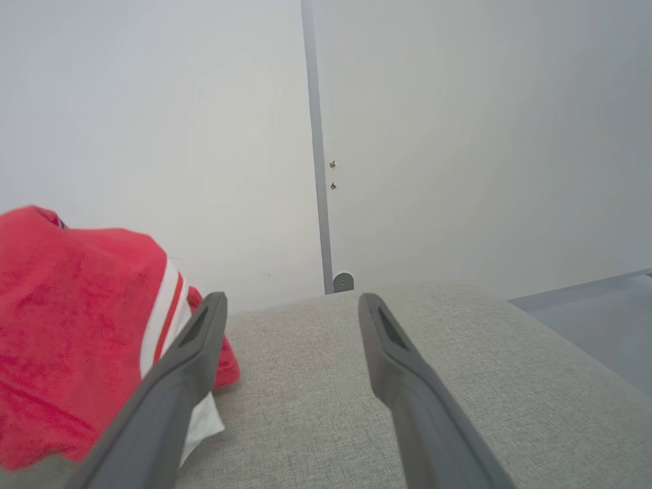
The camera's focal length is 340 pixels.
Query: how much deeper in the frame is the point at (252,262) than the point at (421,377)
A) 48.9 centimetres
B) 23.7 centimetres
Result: A
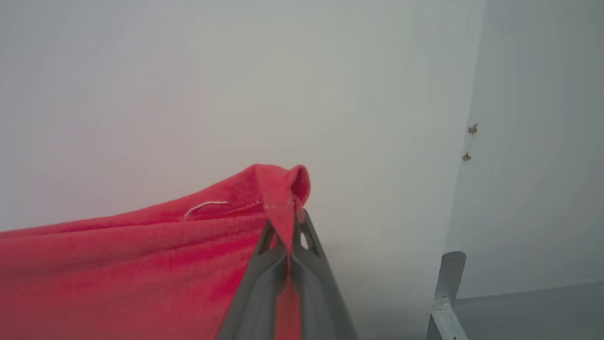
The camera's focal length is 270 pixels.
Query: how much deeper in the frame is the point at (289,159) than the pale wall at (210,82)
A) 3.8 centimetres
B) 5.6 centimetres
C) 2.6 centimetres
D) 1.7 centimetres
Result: A
